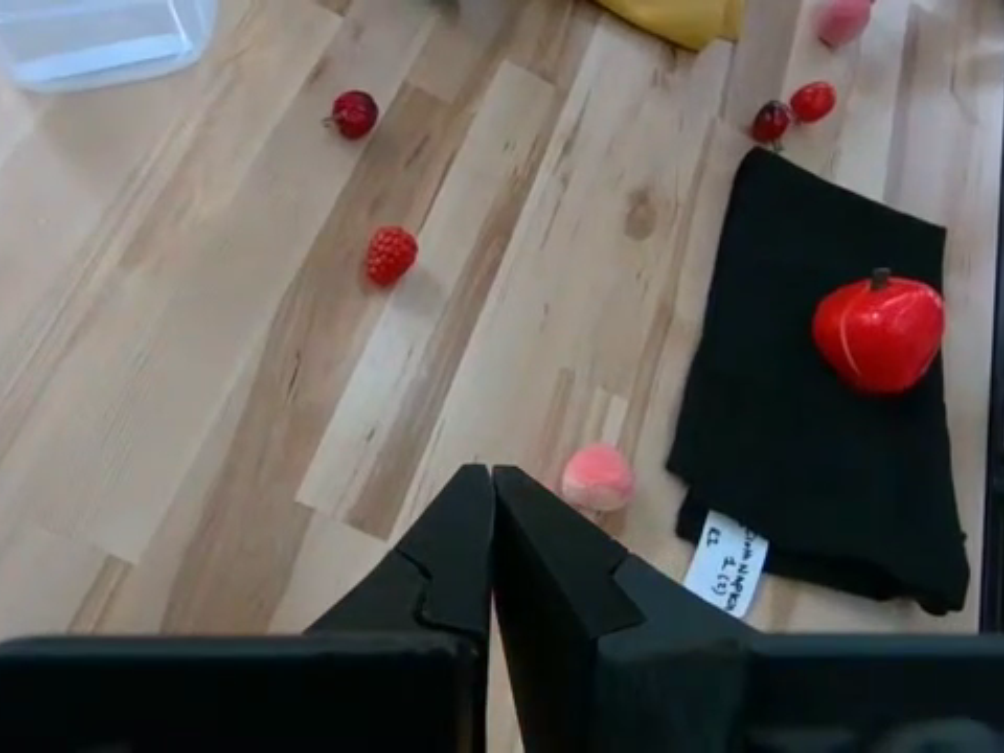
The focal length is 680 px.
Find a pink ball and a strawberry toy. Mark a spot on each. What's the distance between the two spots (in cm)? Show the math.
Pink ball: pixel (599, 477), depth ≈ 30.3 cm
Strawberry toy: pixel (390, 258), depth ≈ 31.4 cm
Difference across the image ≈ 13.7 cm
Depth difference = 31.4 − 30.3 = 1.1 cm
Distance = √(difference across the image² + depth difference²) = √(13.7² + 1.1²) = 13.7 cm
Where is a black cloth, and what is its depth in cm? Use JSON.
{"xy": [814, 459], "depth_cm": 35.4}
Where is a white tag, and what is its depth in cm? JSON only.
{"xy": [720, 582], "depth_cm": 32.6}
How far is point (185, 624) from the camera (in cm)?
26.5
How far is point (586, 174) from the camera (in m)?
0.383
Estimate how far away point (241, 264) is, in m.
0.313
